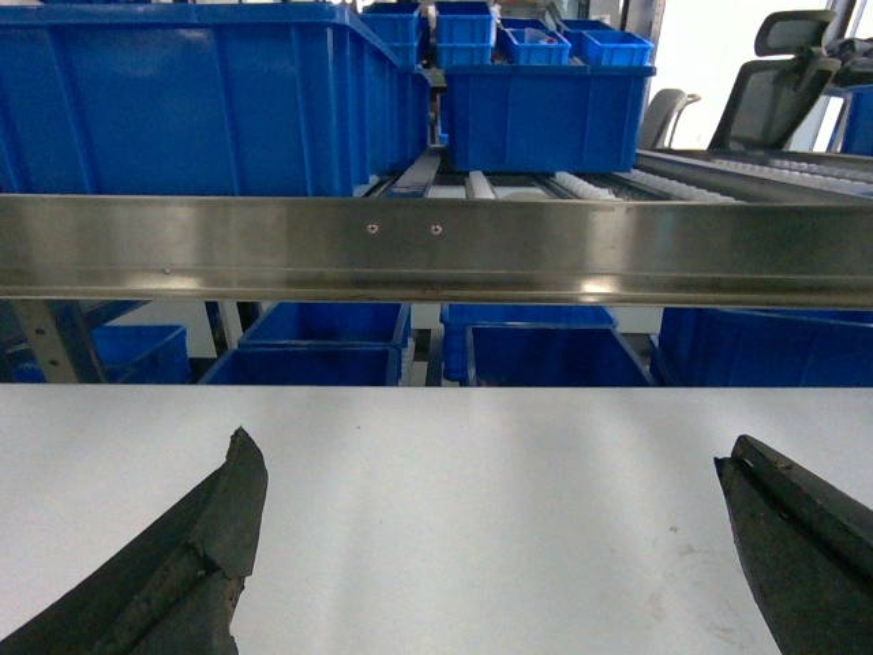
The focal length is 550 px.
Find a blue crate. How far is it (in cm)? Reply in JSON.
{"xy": [520, 119], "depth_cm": 92.4}
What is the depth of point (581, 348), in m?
1.26
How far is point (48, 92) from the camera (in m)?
0.46
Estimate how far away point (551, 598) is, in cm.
36.0
